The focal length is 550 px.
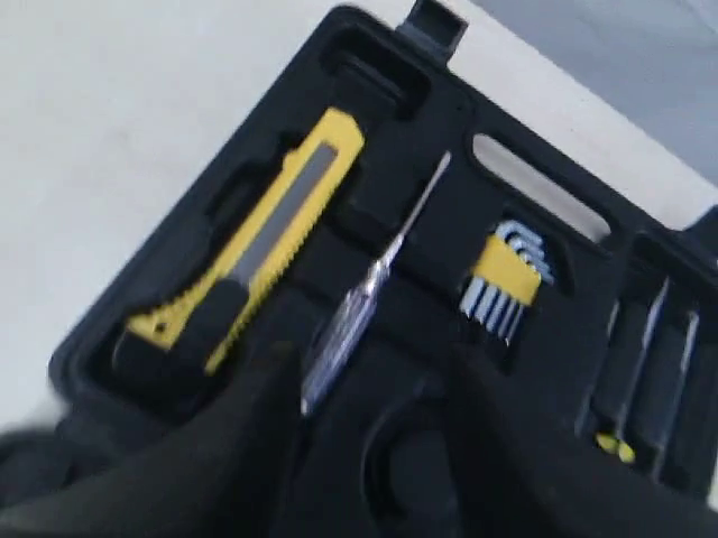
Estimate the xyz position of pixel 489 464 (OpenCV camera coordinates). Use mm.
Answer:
(21, 35, 89)

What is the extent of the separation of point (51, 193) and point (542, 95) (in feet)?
0.844

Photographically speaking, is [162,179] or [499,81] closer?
[162,179]

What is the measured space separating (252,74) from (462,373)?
0.194 m

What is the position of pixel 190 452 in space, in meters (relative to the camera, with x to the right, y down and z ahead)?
(-0.022, 0.027, 0.073)

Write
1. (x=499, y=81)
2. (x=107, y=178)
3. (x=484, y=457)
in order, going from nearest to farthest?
(x=484, y=457), (x=107, y=178), (x=499, y=81)

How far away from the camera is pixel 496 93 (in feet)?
1.012

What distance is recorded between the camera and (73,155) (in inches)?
8.45

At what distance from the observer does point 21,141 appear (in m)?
0.209

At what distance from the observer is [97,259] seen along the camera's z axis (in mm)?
205

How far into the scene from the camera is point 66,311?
19.6 cm

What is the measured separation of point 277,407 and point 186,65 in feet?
0.635

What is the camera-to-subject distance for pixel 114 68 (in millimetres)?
232

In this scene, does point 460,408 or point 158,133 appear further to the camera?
point 158,133

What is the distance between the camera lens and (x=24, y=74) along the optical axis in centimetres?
21.6

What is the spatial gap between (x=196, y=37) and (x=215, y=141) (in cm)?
5.2

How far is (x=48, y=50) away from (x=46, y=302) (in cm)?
10.2

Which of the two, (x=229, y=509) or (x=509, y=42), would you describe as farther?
(x=509, y=42)

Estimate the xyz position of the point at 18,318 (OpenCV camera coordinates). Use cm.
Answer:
(-11.7, 2.5, 19.2)

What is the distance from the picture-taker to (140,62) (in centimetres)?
23.7

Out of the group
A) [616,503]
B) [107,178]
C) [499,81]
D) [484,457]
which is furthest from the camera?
[499,81]

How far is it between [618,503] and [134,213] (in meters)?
0.197

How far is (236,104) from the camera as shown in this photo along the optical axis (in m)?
0.246
